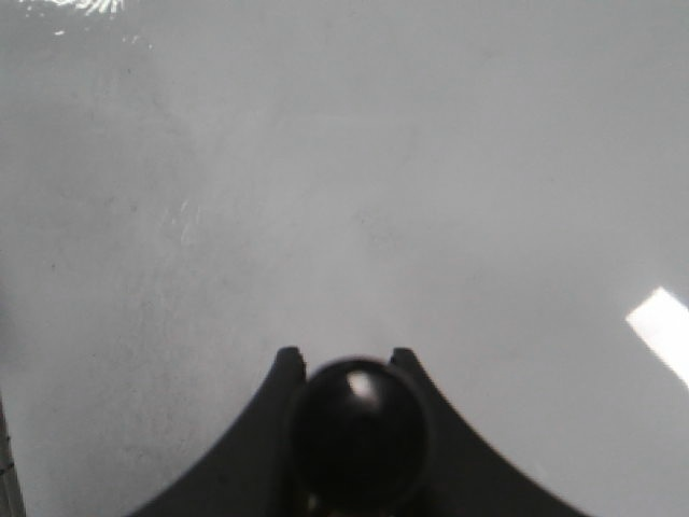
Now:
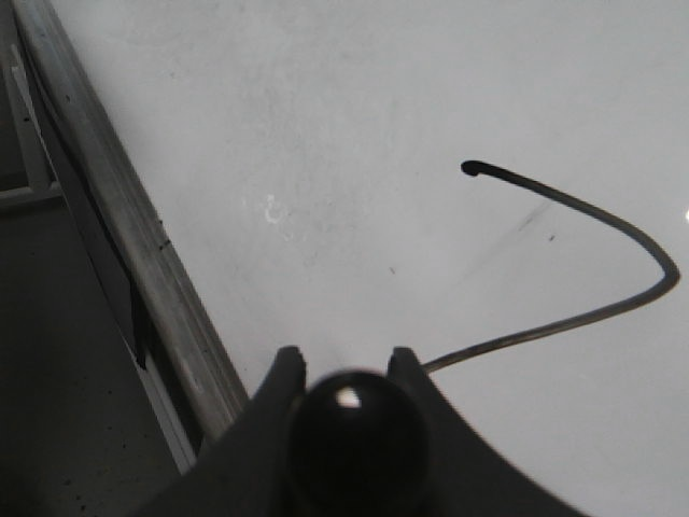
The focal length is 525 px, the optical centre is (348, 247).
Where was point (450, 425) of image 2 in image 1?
on the gripper
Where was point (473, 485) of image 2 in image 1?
on the gripper
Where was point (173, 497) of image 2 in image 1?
on the gripper
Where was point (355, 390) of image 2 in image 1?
on the gripper
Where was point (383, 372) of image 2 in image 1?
on the gripper
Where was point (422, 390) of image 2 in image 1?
on the gripper
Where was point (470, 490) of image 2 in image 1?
on the gripper
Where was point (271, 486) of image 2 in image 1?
on the gripper
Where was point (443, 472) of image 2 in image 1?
on the gripper
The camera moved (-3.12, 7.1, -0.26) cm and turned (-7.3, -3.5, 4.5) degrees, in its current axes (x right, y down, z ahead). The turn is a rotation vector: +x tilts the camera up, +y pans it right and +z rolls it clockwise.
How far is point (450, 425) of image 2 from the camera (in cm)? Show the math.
Same point in image 1: it moves with the camera, so can't triangulate
Depth ≈ 8.2 cm
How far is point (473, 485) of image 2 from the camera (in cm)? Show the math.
Same point in image 1: it moves with the camera, so can't triangulate
Depth ≈ 6.6 cm
